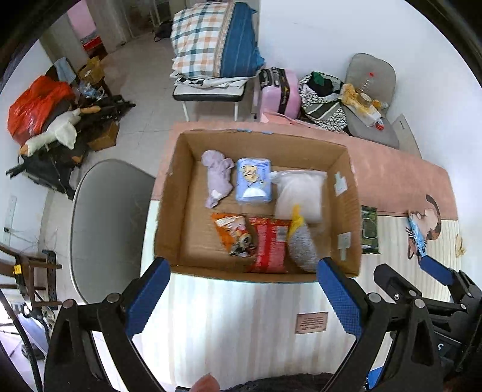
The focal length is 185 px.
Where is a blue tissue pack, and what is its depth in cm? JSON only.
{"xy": [253, 183], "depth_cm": 37.6}
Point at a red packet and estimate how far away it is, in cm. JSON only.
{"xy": [269, 245], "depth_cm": 32.7}
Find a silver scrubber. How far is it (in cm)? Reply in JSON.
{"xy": [302, 244], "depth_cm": 30.9}
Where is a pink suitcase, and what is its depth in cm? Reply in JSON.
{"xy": [278, 93], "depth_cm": 84.9}
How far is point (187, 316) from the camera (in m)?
0.325
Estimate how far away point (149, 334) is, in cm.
30.6
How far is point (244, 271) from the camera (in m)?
0.349
